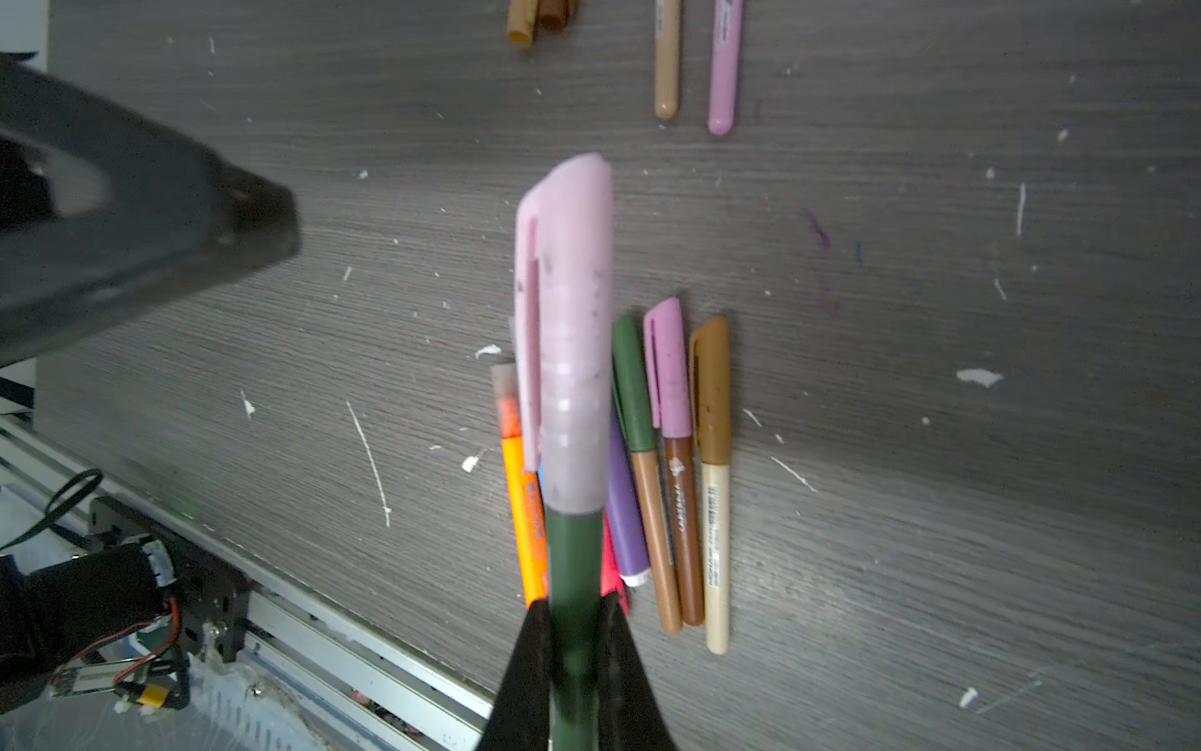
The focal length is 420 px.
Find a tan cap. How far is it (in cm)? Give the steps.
Position in the image: (710, 337)
Edges: (709, 320), (711, 464)
Span in pixels = sqrt((711 - 709)^2 + (464 - 320)^2) = 144 px
Real span ≈ 5.8 cm
Distance = focal length * real span / span in pixels = 420 * 5.8 / 144 = 16.9 cm
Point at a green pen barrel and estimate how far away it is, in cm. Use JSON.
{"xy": [573, 564], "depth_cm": 7.7}
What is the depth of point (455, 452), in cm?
24.1
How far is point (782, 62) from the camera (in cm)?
17.4
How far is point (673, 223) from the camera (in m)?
0.19
